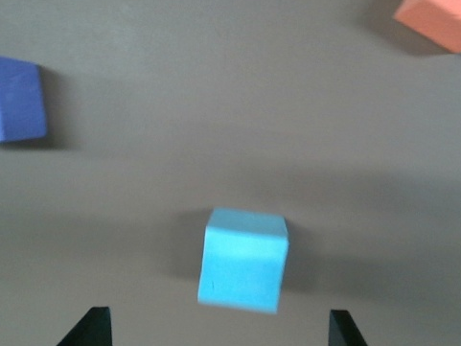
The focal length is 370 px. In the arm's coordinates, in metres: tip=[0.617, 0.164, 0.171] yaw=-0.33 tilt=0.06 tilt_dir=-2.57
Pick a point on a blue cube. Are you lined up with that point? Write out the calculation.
Blue cube: at (246, 242)
Spot straight below the gripper: (238, 236)
Offset right in the image: about 0.007 m
Offset up in the image: about -0.004 m
Image right, in the arm's axes = (cos(yaw), sin(yaw)) = (cos(-0.33), sin(-0.33)) = (0.946, -0.324)
Image up, in the arm's axes = (-sin(yaw), cos(yaw)) = (0.324, 0.946)
Move = offset right * image right + offset up * image up = 0.007 * (0.946, -0.324) + (-0.004) * (0.324, 0.946) = (0.005, -0.006) m
New position = tip + move = (0.617, 0.164) + (0.005, -0.006) = (0.622, 0.158) m
Distance to move = sqrt(0.005^2 + (-0.006)^2) = 0.008 m
Lined up (within 0.02 m)? 0.008 < 0.02, so yes
